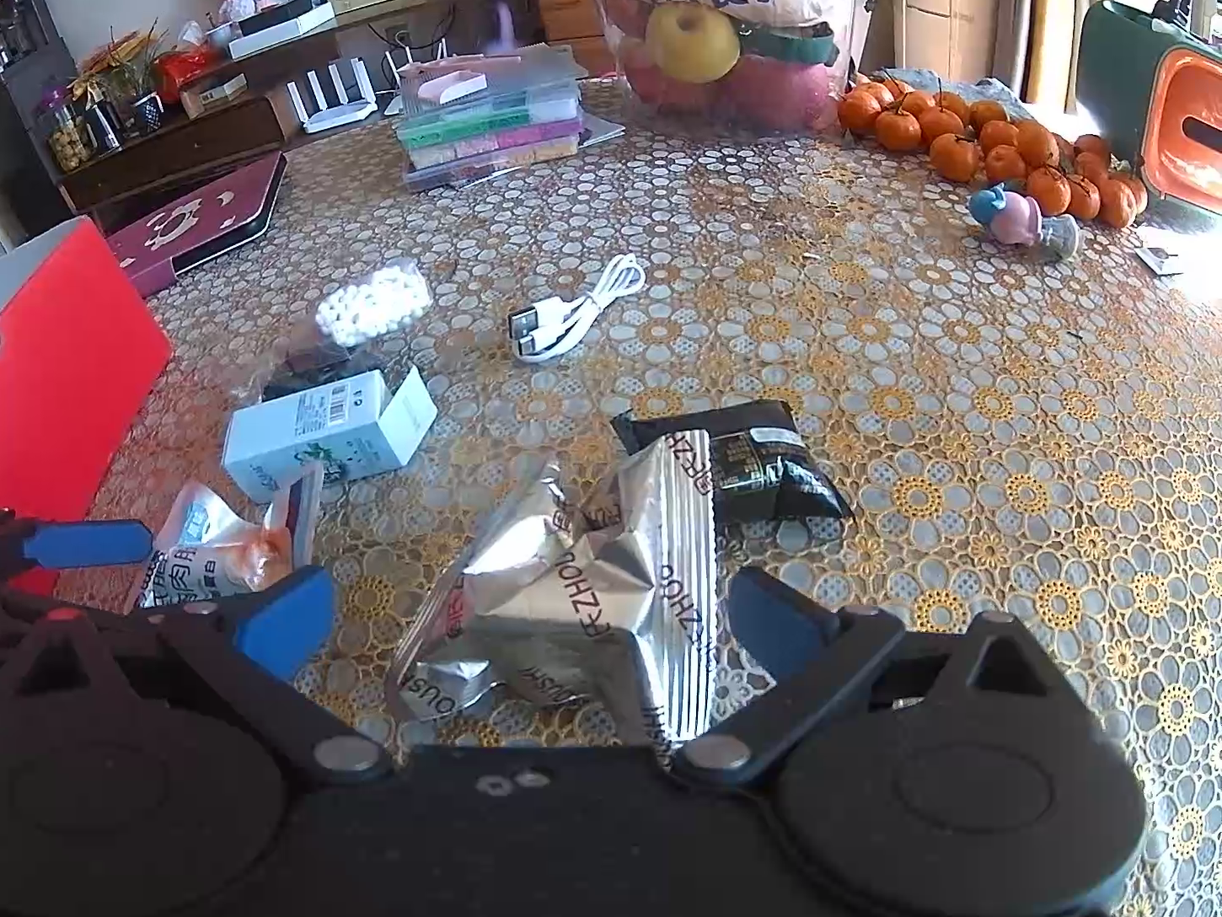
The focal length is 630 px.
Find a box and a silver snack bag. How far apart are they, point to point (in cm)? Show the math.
Box: pixel (348, 426), depth ~ 22.9 cm
Silver snack bag: pixel (597, 601), depth ~ 14.8 cm
Offset across the image ~ 9.5 cm
Depth offset = 22.9 - 14.8 = 8.1 cm
Total distance = sqrt(offset across the image**2 + depth offset**2) = sqrt(9.5**2 + 8.1**2) = 12.5 cm
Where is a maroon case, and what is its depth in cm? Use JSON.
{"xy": [227, 213], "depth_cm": 45.2}
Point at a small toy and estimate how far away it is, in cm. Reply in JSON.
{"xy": [1013, 221], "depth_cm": 25.8}
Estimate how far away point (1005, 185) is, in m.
0.294
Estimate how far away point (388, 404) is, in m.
0.237
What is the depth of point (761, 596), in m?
0.108
